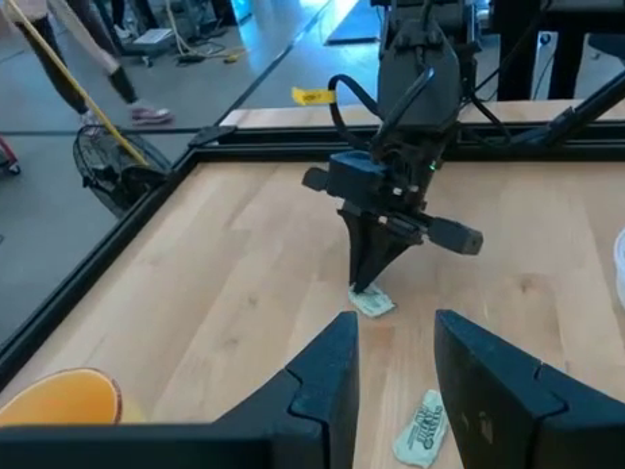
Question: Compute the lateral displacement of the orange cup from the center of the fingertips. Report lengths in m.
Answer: 0.188 to the left

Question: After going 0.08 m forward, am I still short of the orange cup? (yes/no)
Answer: Yes.

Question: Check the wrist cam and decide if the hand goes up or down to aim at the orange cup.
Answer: down

